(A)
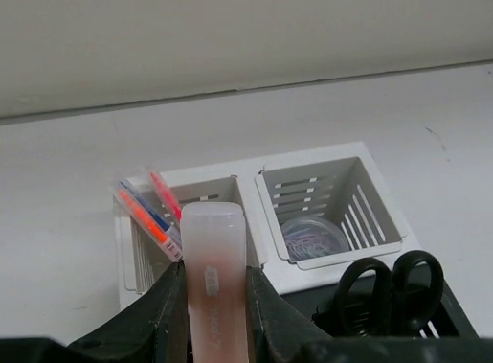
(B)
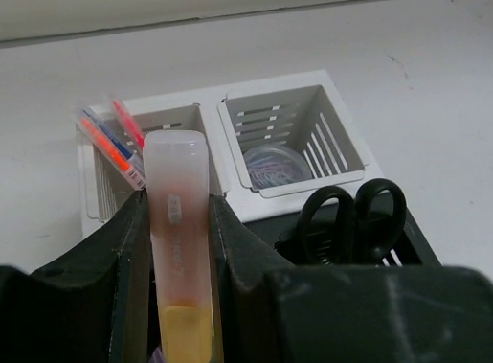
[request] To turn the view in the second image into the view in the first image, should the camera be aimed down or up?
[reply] up
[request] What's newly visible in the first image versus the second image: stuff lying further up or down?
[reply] up
